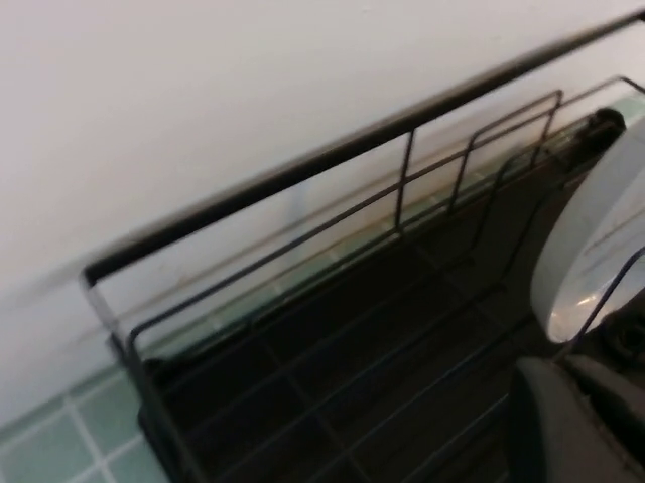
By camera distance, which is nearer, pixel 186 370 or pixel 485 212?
pixel 186 370

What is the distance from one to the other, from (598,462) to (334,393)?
331 mm

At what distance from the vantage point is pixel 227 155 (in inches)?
14.03

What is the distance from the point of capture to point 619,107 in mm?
611

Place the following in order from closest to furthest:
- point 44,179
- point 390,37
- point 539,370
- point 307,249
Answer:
point 539,370 < point 44,179 < point 390,37 < point 307,249

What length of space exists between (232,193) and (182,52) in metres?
0.092

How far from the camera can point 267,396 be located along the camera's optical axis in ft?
1.305

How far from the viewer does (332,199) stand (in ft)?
1.433

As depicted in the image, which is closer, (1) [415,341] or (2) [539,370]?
(2) [539,370]

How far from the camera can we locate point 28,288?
331mm

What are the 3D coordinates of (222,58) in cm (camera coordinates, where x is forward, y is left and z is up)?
(31.3, 5.2, 9.6)

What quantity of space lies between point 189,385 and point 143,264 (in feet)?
0.289

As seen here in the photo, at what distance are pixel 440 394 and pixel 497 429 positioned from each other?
39mm

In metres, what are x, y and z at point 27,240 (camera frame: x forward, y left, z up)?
(0.312, 0.150, 0.003)

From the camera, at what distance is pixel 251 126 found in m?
0.353

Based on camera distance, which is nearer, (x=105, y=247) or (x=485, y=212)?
(x=105, y=247)

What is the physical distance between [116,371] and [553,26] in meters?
0.401

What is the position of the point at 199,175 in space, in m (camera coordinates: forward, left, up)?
(0.353, 0.072, 0.041)

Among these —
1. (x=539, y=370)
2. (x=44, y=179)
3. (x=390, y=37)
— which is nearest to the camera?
(x=539, y=370)

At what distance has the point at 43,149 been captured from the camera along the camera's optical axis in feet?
0.942

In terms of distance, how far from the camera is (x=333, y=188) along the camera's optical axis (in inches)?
16.88

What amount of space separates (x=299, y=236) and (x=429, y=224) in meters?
0.120

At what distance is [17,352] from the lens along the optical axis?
0.354 meters
